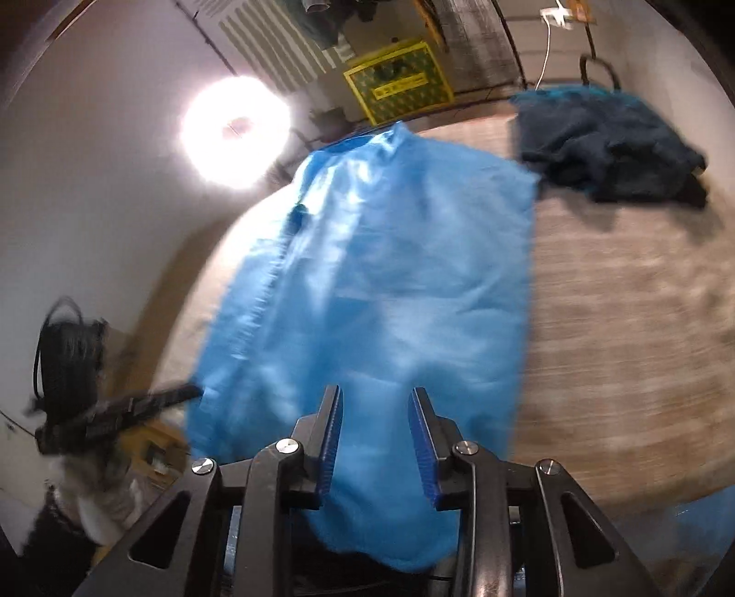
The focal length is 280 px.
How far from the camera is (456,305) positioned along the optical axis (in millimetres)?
244

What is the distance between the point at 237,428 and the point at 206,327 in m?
0.301

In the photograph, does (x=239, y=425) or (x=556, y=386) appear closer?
(x=556, y=386)

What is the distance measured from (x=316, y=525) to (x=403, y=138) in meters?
0.585

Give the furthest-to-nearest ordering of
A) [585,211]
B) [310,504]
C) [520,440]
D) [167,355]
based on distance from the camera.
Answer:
[167,355], [585,211], [520,440], [310,504]

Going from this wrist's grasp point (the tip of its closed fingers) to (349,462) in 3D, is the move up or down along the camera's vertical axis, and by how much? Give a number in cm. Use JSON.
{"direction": "down", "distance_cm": 8.9}

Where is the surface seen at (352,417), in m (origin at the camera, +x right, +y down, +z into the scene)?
(-0.014, 0.089, 0.237)

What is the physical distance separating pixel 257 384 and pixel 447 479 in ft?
0.969

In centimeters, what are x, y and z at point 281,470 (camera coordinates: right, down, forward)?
(-2.3, 4.2, 6.6)

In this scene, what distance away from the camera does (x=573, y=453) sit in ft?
0.466

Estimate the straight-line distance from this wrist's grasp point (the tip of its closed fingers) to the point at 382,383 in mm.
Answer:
112

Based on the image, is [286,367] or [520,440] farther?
[286,367]

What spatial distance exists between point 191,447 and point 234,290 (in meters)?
0.283

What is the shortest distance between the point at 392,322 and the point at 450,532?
192 millimetres

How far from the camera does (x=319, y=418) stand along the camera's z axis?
0.307 feet

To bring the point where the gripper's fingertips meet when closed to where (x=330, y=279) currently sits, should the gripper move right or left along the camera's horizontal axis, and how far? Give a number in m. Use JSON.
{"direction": "left", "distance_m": 0.046}

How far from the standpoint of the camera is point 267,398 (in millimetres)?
297

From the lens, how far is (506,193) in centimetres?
28.0

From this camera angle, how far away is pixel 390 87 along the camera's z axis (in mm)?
802

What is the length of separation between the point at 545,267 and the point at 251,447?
35.9 cm

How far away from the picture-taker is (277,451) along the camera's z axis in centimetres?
7.2

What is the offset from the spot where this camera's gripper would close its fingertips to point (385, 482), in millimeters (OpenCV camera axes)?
(13, 95, 67)

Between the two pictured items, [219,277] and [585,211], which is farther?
[219,277]

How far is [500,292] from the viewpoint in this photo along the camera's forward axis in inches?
8.87

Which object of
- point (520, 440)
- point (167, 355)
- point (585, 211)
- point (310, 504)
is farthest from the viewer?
point (167, 355)

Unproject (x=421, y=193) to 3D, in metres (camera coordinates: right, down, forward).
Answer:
(0.070, -0.161, 0.345)

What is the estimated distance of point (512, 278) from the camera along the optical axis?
225 millimetres
